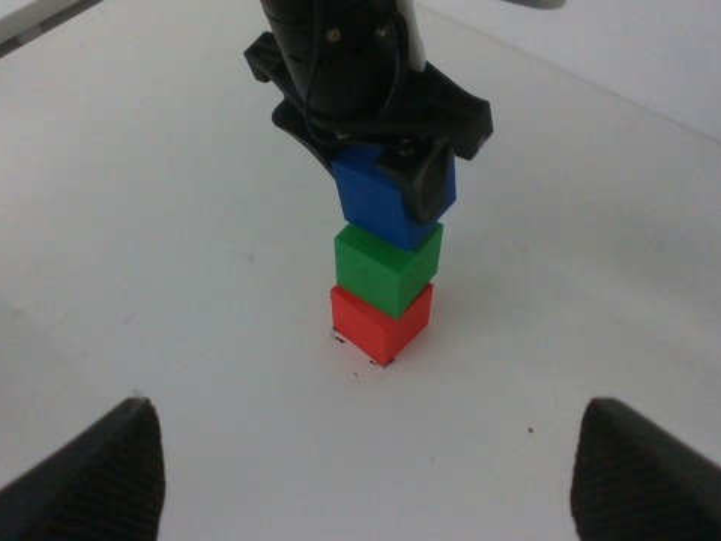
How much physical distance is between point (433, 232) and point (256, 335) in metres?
0.162

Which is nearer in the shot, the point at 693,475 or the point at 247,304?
the point at 693,475

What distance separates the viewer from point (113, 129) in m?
0.614

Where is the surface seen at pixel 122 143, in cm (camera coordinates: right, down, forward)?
(-21.4, -11.4, 60.5)

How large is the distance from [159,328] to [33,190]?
0.191 metres

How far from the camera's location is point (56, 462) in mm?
89

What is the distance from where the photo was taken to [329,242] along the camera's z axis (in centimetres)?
53.9

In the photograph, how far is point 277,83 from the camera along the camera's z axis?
33.6cm

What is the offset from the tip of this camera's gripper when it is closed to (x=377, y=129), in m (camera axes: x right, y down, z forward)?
(0.006, -0.095, 0.188)

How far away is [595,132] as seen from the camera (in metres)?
0.616

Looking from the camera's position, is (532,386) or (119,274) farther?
(119,274)

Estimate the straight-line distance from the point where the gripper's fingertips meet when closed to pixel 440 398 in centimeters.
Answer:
35.3

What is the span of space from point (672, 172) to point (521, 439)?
28.7 centimetres

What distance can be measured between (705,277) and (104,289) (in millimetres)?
457

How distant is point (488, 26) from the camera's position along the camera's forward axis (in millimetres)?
690

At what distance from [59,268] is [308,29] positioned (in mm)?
353

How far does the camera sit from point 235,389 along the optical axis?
0.467 metres

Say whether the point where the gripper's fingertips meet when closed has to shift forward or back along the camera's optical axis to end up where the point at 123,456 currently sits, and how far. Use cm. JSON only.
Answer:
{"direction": "back", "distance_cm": 2.2}

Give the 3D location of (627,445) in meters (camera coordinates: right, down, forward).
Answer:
(0.039, 0.026, 0.102)

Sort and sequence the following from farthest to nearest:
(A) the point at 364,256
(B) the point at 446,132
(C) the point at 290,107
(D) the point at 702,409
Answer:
1. (D) the point at 702,409
2. (A) the point at 364,256
3. (C) the point at 290,107
4. (B) the point at 446,132

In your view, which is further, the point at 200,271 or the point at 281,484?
the point at 200,271

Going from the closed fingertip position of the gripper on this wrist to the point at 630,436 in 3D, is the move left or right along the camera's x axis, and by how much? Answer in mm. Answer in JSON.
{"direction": "right", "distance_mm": 38}

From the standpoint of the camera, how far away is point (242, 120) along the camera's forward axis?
2.030 ft

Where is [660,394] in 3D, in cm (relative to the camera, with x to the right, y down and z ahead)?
(20.2, 8.3, 46.9)

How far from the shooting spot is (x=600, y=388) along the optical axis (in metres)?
0.470

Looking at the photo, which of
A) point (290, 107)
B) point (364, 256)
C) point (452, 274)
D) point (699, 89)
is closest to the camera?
point (290, 107)

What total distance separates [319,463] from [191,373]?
0.368ft
